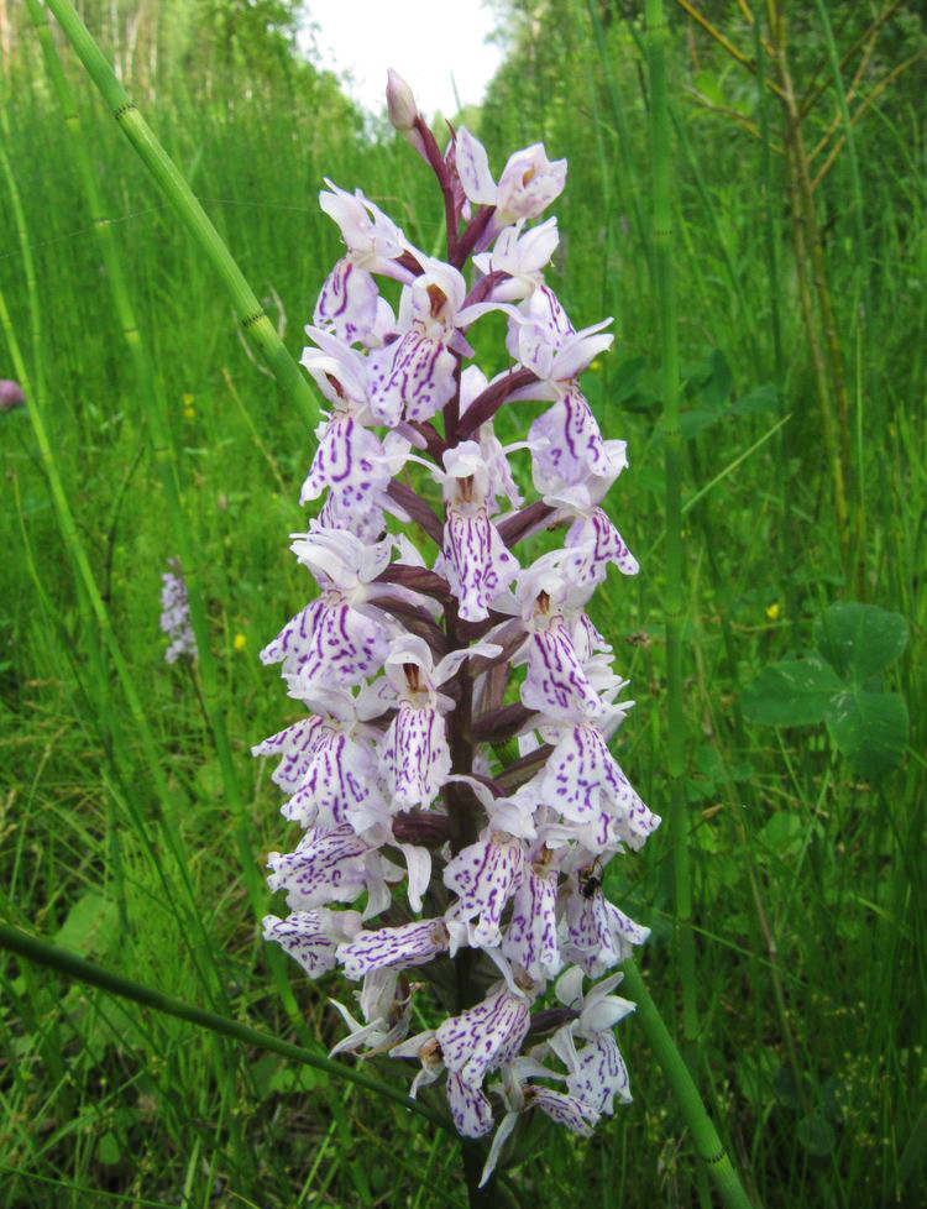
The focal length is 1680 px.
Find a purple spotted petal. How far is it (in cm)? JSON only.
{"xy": [329, 644], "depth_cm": 15.8}
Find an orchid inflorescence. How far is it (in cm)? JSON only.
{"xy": [455, 665], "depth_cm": 15.8}
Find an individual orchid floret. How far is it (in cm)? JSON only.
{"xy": [472, 534], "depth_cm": 15.5}
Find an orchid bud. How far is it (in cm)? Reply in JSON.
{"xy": [403, 110], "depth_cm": 15.5}
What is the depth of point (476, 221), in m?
0.159
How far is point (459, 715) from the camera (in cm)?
16.4
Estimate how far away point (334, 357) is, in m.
0.158
